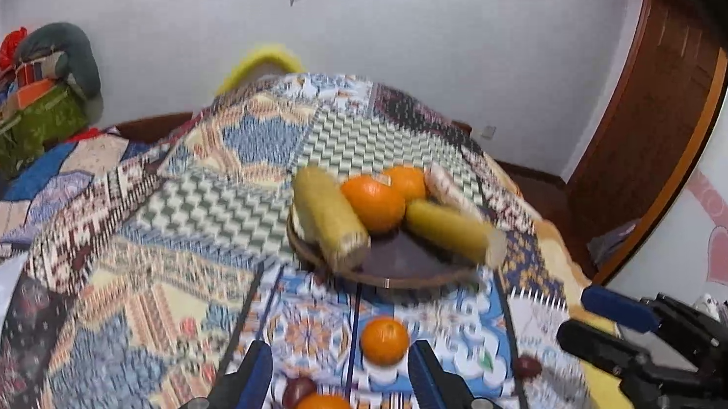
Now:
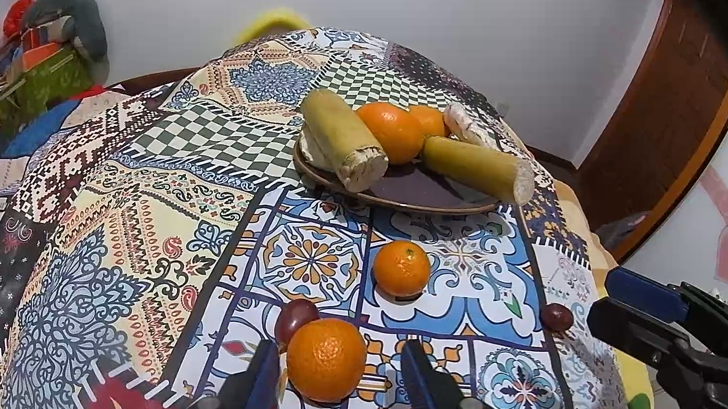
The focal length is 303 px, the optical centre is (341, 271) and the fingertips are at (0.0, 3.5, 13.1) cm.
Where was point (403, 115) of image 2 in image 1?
[385, 188]
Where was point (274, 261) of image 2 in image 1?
[277, 338]
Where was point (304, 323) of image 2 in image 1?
[306, 394]
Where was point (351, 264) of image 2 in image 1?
[341, 338]
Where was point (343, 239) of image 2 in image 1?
[334, 314]
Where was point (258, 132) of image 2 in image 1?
[253, 201]
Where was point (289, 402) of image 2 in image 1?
out of view
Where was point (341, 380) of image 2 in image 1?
out of view
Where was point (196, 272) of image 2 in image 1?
[212, 350]
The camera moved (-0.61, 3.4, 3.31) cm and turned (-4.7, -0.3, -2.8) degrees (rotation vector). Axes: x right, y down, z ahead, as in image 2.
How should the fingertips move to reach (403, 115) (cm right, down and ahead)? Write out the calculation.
Match in image 1: (385, 188)
Lens distortion: too large to triangulate
Depth by eye ≈ 21.8 cm
Right of the camera ≈ 5.0 cm
Down from the camera ≈ -12.6 cm
Offset = (right, down, depth) - fingertips = (5.0, -12.6, 21.8) - (0.0, 3.5, 13.1) = (5.0, -16.1, 8.7) cm
Is that point where the fingertips would close? no
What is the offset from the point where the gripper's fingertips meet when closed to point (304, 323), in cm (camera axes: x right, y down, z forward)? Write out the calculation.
Match in image 1: (306, 394)
Lens distortion: too large to triangulate
Depth by eye ≈ 14.2 cm
Right of the camera = (x - centre x) * depth / focal length = (304 - 341) * 14.2 / 303 = -1.7 cm
Down from the camera = (y - centre y) * depth / focal length = (323 - 271) * 14.2 / 303 = 2.4 cm
Offset = (right, down, depth) - fingertips = (-1.7, 2.4, 14.2) - (0.0, 3.5, 13.1) = (-1.7, -1.1, 1.1) cm
Is that point where the fingertips would close? maybe
